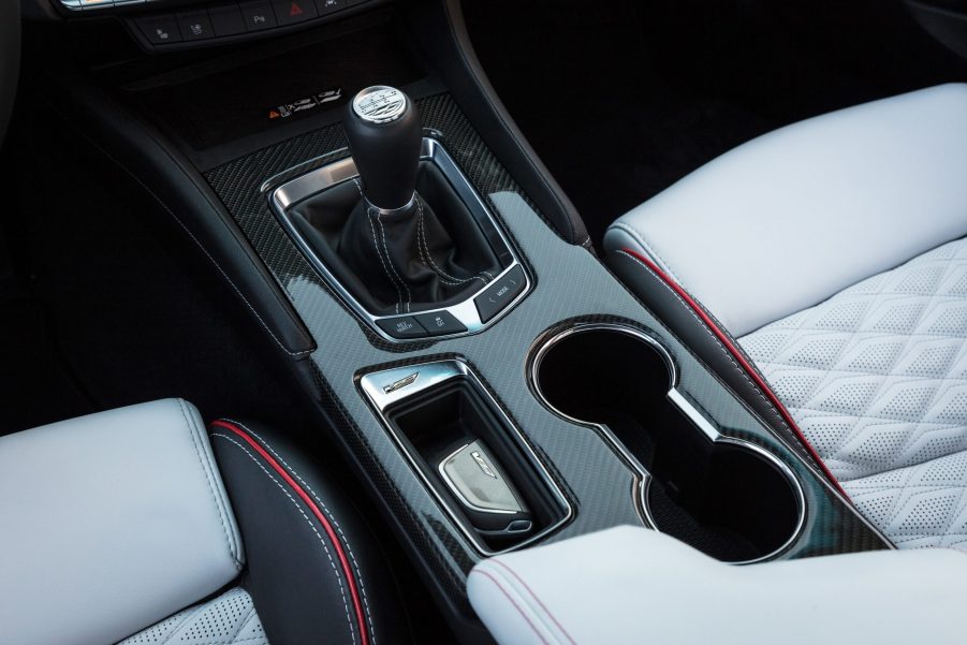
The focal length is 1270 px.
Work out how far the car center console at (539, 392) is from the carbon fiber trim panel at (497, 357). Use centimetres. Just the number.
3.2

Where along the depth axis is the cup holder, counting from the camera (centimetres)? Just the number.
72.7

Depth to the chrome trim ring at (434, 380), please. Use centimetres. Just the number.
71.0

What depth does the camera see the carbon fiber trim panel at (497, 357) at (centimetres)? Just the number.
71.5

Looking at this photo, what's the depth of the black leather shift boot (centimetres)? Just the number.
74.6

